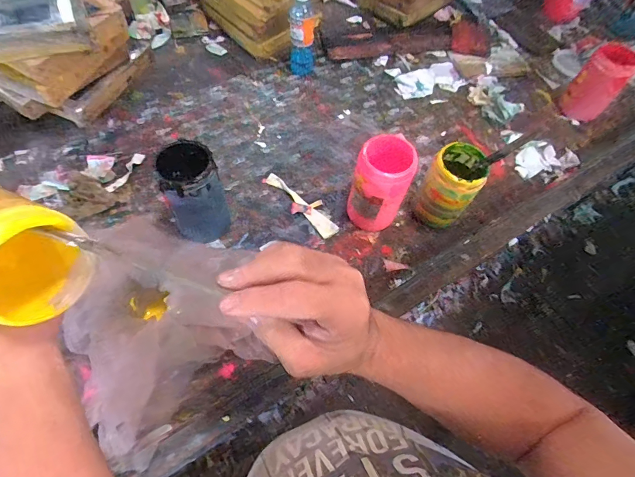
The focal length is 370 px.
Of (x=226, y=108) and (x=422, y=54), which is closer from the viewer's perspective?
(x=226, y=108)

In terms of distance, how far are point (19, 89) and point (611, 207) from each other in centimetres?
276.1

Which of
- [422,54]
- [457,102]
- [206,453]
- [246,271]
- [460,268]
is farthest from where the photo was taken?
[422,54]

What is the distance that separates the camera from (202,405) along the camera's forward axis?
1.780ft

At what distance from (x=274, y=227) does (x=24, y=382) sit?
1.496 feet

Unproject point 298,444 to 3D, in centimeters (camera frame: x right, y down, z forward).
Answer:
(-2.2, 24.4, 43.6)

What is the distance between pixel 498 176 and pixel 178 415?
0.772 meters

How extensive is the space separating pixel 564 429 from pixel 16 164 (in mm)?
995

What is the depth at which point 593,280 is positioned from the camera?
1.977 m

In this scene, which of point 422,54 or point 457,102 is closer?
point 457,102

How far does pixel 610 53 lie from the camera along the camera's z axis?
78.4cm

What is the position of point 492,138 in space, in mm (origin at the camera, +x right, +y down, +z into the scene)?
(408, -234, 857)

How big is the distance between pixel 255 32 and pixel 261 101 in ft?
0.628

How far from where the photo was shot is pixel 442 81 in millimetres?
951

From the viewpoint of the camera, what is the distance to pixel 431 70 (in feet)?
3.179

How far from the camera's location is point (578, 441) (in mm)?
314

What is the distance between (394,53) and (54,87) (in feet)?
2.634

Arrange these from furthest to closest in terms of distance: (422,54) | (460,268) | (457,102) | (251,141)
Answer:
(422,54) → (457,102) → (251,141) → (460,268)

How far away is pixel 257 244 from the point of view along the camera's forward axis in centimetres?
69.5

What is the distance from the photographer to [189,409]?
1.793ft

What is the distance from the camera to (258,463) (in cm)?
46.1

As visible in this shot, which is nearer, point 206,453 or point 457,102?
point 206,453

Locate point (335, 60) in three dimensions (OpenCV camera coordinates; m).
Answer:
(0.048, -0.474, 0.980)
